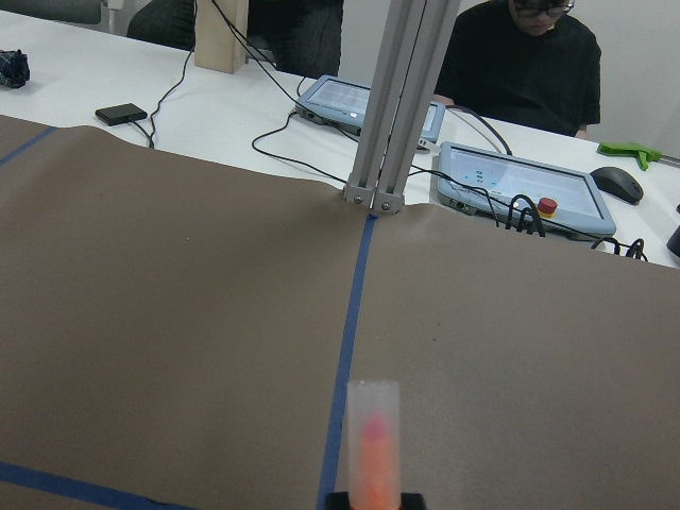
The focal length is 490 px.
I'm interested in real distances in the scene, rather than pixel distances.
**Straight-line distance, pixel (150, 61) to pixel (111, 185)? Roughly is fine.**
Approx. 0.71 m

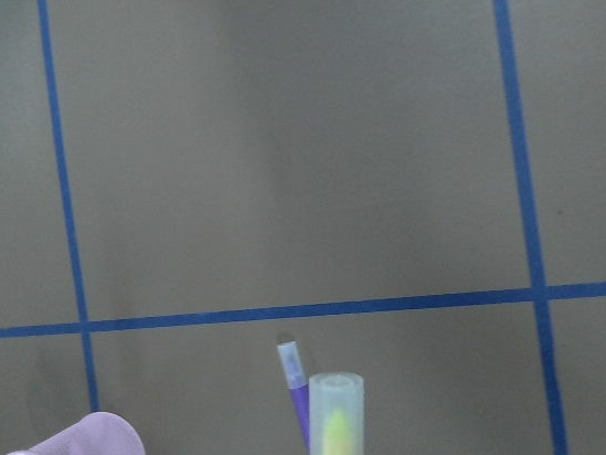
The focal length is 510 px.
**Straight-line distance, pixel (145, 356) to pixel (382, 369)? Roughly is fine.**
Approx. 0.21 m

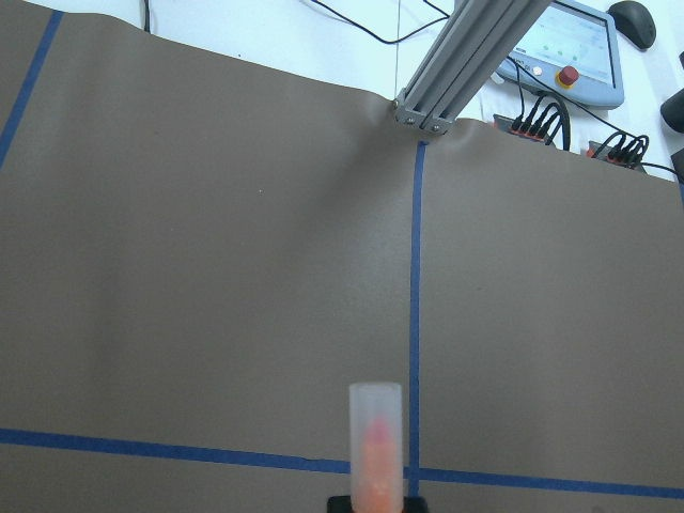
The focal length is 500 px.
**Straight-line distance, pixel (105, 55) to pixel (214, 274)? Roughly is fine.**
Approx. 0.25 m

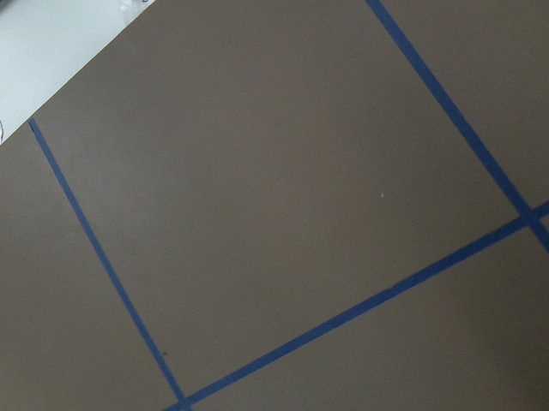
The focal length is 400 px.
**Straight-line distance, pixel (114, 163) to pixel (208, 385)? Roughly is fine.**
Approx. 0.27 m

